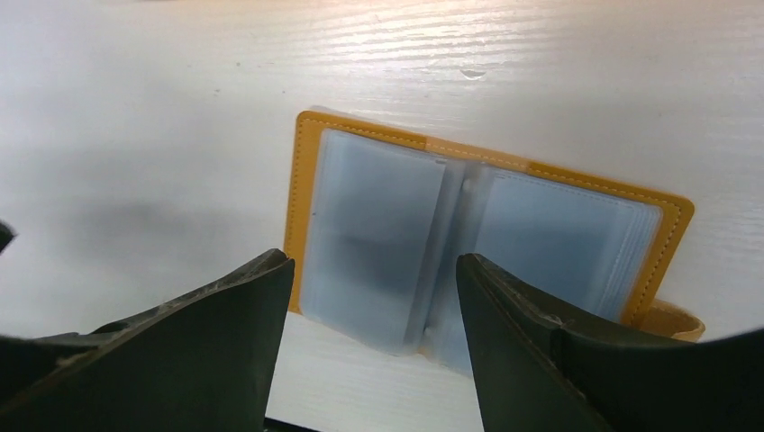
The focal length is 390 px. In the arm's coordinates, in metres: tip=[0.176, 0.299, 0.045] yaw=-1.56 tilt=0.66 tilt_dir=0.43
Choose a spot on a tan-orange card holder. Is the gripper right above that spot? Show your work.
Tan-orange card holder: at (406, 198)
Where the gripper would land: (389, 241)
Offset right in the image ≈ 0.007 m
Offset up in the image ≈ 0.020 m
Image right, in the arm's axes = (cos(yaw), sin(yaw)) = (cos(-1.56), sin(-1.56)) = (0.011, -1.000)
Image up, in the arm's axes = (-sin(yaw), cos(yaw)) = (1.000, 0.011)
Move = offset right × image right + offset up × image up = 0.007 × (0.011, -1.000) + 0.020 × (1.000, 0.011) = (0.020, -0.007) m
Goal = tip + move = (0.176, 0.299) + (0.020, -0.007) = (0.196, 0.292) m
Distance to move = √(0.020² + (-0.007)²) = 0.021 m
Lined up (within 0.02 m)? 0.021 ≥ 0.02, so no
